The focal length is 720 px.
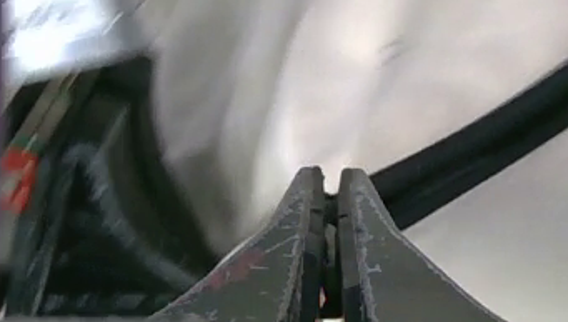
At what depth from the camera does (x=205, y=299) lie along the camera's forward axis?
0.085m

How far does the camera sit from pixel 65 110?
20.7 cm

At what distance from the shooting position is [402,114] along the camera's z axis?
241mm

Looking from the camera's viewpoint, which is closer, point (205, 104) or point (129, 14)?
point (129, 14)

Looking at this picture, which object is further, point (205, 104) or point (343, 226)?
point (205, 104)

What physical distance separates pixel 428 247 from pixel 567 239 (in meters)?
0.047

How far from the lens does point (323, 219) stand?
4.51 inches

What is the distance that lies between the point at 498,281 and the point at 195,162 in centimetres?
13.6

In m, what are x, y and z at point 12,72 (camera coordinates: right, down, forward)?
(-0.070, -0.023, 0.194)

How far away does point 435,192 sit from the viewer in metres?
0.234

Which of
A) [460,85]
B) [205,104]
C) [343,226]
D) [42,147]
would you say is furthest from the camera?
[205,104]

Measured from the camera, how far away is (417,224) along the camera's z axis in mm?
240

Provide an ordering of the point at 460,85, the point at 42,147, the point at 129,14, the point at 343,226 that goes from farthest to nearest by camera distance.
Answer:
the point at 460,85
the point at 42,147
the point at 129,14
the point at 343,226

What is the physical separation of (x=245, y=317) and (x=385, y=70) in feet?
0.579

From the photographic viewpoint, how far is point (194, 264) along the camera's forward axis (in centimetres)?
25.6

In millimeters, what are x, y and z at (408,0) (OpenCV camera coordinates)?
(42, -54, 236)

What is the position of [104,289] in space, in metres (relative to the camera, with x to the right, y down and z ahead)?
(-0.054, 0.038, 0.232)

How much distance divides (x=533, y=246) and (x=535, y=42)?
6.2 cm

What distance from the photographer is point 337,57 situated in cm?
25.7

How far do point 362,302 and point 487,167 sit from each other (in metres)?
0.152

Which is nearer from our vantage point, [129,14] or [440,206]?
[129,14]

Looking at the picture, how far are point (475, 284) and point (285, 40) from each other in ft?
0.367

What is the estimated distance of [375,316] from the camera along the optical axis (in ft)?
0.254
